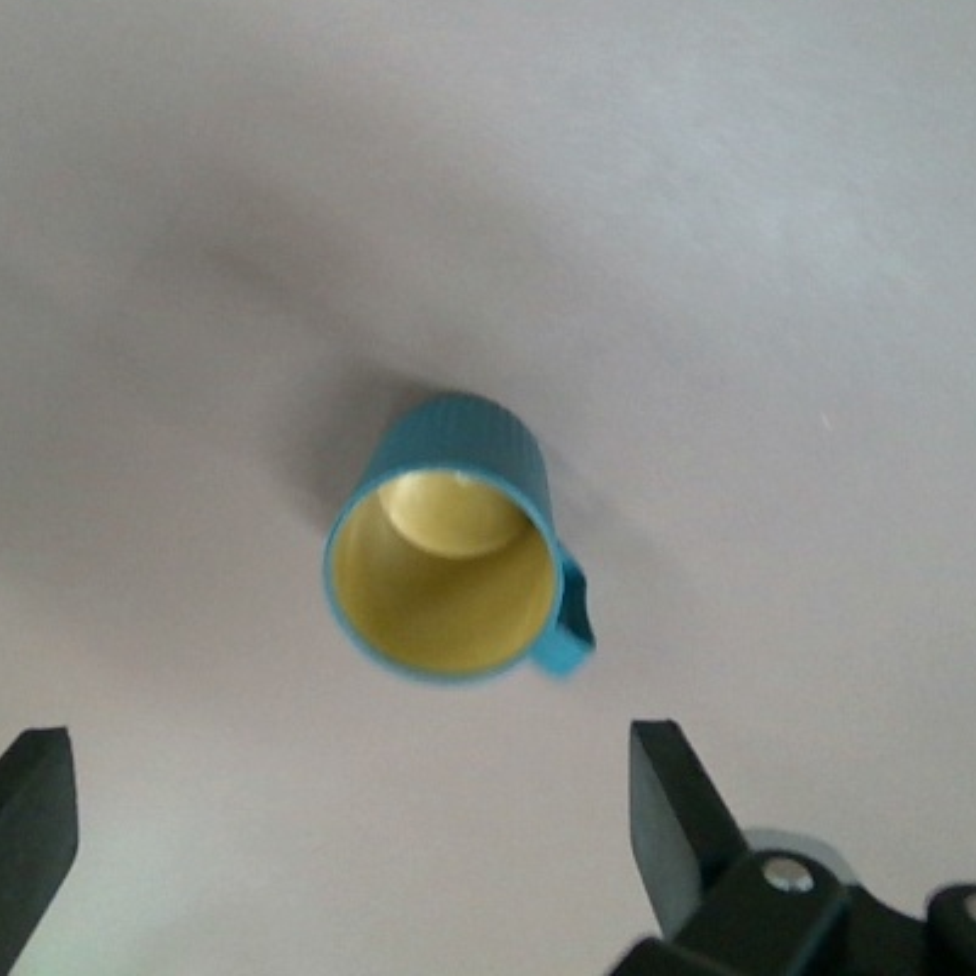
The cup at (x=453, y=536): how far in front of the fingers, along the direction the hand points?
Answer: 236 millimeters
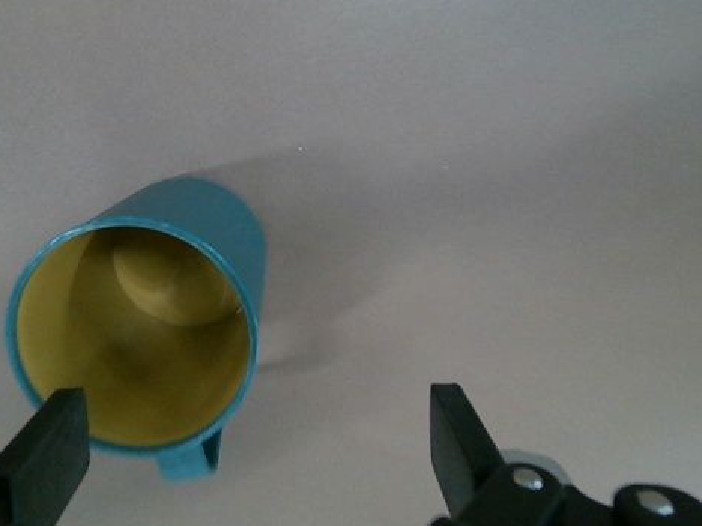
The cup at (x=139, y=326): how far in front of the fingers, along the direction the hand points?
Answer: 100 millimeters
